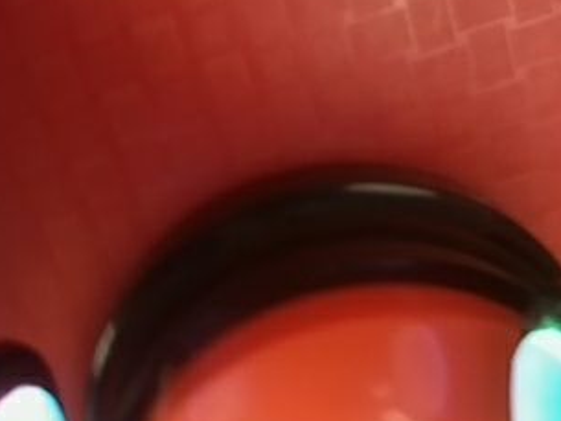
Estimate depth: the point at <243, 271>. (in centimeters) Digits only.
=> 7.9
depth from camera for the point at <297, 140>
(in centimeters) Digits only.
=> 9.4
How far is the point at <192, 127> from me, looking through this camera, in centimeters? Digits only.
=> 9.2
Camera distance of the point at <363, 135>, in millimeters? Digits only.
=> 95
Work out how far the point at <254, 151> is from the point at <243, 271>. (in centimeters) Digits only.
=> 2.3
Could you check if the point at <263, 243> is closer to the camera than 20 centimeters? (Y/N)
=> Y
